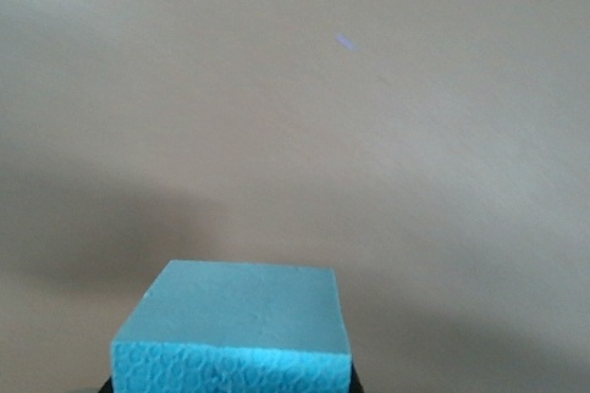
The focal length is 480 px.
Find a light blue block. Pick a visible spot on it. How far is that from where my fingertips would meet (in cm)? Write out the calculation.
Where the fingertips would meet: at (240, 380), depth ≈ 16.4 cm
Light blue block: at (232, 352), depth ≈ 11.3 cm
Ahead = object depth − fingertip depth = 11.3 − 16.4 = -5.1 cm
Right of the fingertips ≈ 0.1 cm
Down from the fingertips ≈ -2.6 cm
Distance = √(ahead² + right² + down²) = √((-5.1)² + 0.1² + (-2.6)²) = 5.7 cm
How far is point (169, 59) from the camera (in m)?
0.244
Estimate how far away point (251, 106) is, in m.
0.253
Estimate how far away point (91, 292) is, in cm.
26.6
